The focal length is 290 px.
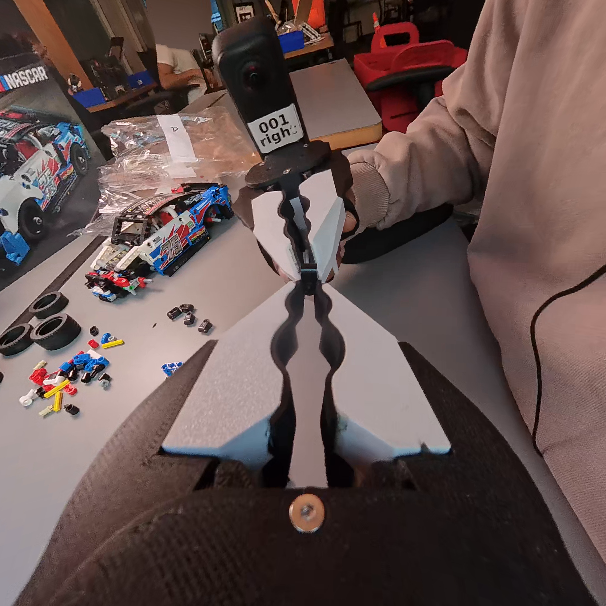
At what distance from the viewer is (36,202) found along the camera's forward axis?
533 millimetres

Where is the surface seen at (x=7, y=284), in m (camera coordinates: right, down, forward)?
(-0.497, -0.030, 0.509)

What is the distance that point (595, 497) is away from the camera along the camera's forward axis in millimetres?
135

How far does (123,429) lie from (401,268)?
304 mm

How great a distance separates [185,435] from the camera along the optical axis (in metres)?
0.07

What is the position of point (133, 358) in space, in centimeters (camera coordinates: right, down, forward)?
(-18.0, 6.0, 31.5)

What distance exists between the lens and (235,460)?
63 mm

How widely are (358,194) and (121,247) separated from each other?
34.8 cm

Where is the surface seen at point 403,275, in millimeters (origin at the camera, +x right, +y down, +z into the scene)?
(110, -29, 315)

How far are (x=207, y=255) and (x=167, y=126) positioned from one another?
0.32m

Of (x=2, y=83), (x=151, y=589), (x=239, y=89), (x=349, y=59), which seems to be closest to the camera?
(x=151, y=589)

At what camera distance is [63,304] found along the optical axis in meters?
0.42

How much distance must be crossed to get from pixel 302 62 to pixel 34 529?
3.03 meters

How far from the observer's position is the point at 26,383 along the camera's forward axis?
1.062 ft

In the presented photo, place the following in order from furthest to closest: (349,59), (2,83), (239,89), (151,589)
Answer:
(349,59) → (2,83) → (239,89) → (151,589)

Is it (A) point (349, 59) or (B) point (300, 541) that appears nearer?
(B) point (300, 541)

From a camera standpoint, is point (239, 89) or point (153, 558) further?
point (239, 89)

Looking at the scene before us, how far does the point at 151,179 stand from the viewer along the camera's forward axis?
1.647ft

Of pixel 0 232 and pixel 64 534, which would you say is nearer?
pixel 64 534

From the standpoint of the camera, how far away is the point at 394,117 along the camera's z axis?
0.93m

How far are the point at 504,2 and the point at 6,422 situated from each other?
0.56 metres

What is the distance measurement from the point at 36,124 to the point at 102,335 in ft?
1.44

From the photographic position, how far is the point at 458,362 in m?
0.23
